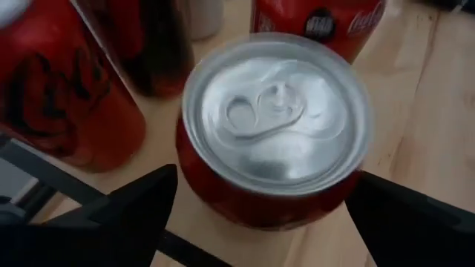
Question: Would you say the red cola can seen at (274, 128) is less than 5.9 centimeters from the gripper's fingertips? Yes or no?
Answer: yes

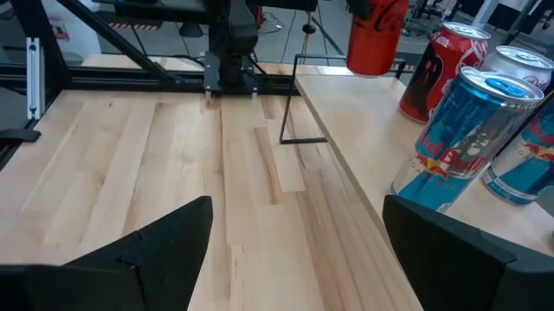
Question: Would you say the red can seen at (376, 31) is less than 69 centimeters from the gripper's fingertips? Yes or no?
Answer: yes

